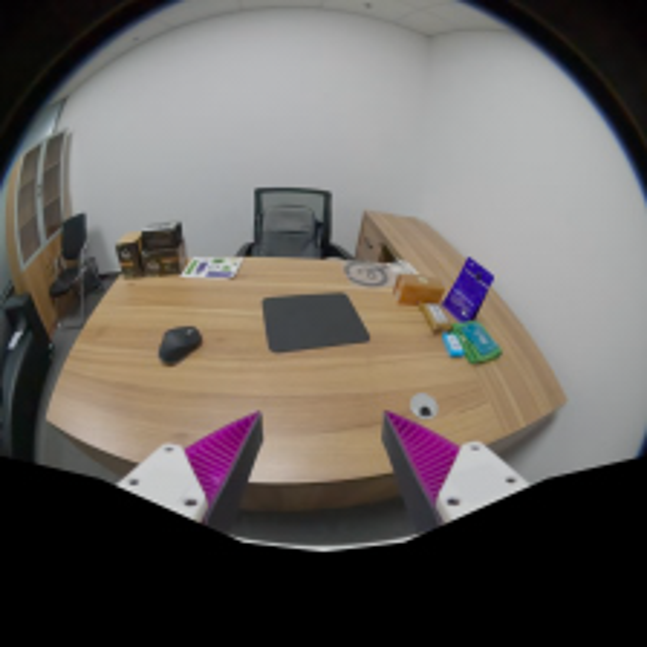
<question>Need depth of the black office chair near (290, 223) from the camera. In cm, please. Tell me briefly.</question>
<answer>Looks like 119.0 cm.</answer>
<question>Is there a small black mouse in view? True or false?</question>
<answer>true</answer>
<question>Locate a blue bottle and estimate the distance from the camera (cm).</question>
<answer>I can't find the blue bottle in this picture.</answer>
<question>Is the broad curved wooden worktop near (290, 400) more than 20 cm from where the picture was taken? True or false?</question>
<answer>true</answer>
<question>How far are the dark grey rectangular mat near (313, 322) and the spot at pixel (345, 200) from each other (cm)? Tell me briefly.</question>
<answer>My estimate is 151.3 cm.</answer>
